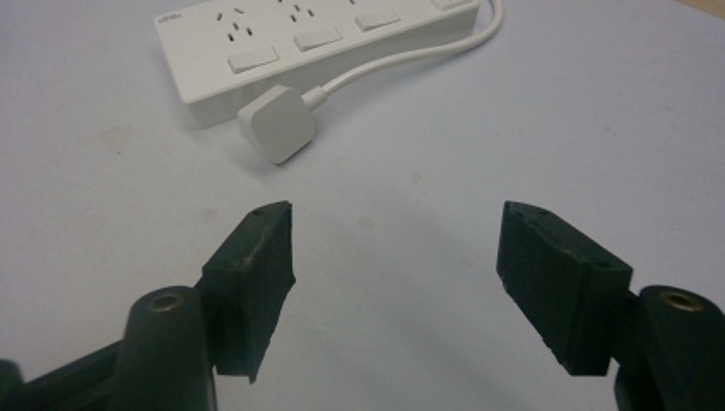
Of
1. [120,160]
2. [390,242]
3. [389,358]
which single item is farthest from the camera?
[120,160]

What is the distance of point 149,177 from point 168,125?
0.128 ft

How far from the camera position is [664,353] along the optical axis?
5.4 centimetres

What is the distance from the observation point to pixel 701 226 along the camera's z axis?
211 mm

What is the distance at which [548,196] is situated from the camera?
219mm

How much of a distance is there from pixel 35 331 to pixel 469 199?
234 millimetres

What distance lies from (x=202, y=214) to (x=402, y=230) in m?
0.113

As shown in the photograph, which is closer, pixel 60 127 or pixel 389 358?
pixel 389 358

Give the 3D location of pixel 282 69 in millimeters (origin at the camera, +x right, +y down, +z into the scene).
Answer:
(-49, -84, 231)

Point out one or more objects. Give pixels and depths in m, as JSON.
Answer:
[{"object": "power strip", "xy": [300, 43], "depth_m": 0.237}, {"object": "plug", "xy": [277, 122], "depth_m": 0.209}]

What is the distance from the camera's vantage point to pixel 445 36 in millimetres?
270

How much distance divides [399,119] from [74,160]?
20.4 centimetres

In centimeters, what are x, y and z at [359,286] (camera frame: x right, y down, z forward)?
(-0.1, 4.2, 19.3)

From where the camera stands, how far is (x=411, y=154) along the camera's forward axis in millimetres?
231

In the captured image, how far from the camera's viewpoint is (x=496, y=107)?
0.820 feet

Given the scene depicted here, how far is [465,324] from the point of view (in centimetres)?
18.4

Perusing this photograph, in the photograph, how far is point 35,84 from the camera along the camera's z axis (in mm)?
255

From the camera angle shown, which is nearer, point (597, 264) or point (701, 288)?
point (597, 264)
